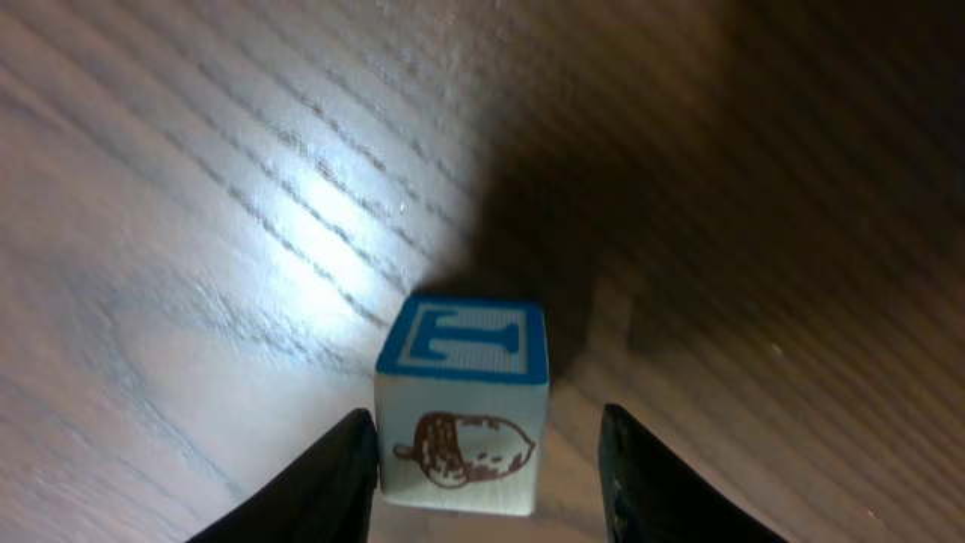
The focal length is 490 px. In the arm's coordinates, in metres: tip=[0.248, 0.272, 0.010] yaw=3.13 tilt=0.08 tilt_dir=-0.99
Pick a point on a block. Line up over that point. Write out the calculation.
Block: at (463, 362)
Where the gripper would land: (477, 449)
Offset right in the image ≈ -0.002 m
Offset up in the image ≈ 0.021 m
Image right, in the arm's axes = (cos(yaw), sin(yaw)) = (cos(3.13), sin(3.13)) = (-1.000, 0.012)
Image up, in the arm's axes = (-sin(yaw), cos(yaw)) = (-0.012, -1.000)
Move = offset right · image right + offset up · image up = -0.002 · (-1.000, 0.012) + 0.021 · (-0.012, -1.000) = (0.002, -0.021) m
Target = tip + move = (0.248, 0.272) + (0.002, -0.021) = (0.250, 0.251) m
Length of the move = √(0.002² + (-0.021)²) = 0.021 m
Lined up to begin with (within 0.02 m)? 0.021 ≥ 0.02, so no
